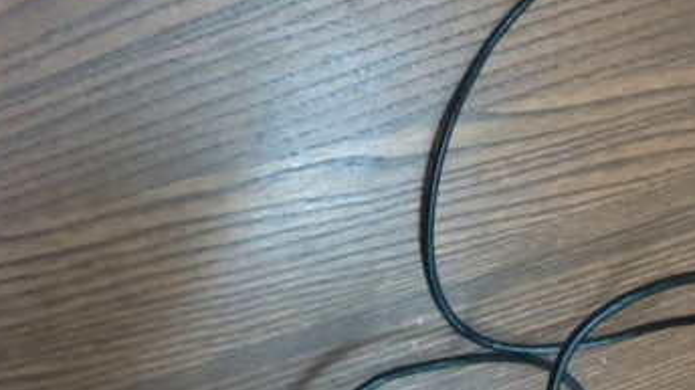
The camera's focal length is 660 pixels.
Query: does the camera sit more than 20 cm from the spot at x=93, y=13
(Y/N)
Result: Y
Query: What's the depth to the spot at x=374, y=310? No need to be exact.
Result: 29 cm, roughly.
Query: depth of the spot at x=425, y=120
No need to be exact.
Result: 30 cm or so.
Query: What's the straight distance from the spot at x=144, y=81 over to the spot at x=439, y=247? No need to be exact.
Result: roughly 14 cm
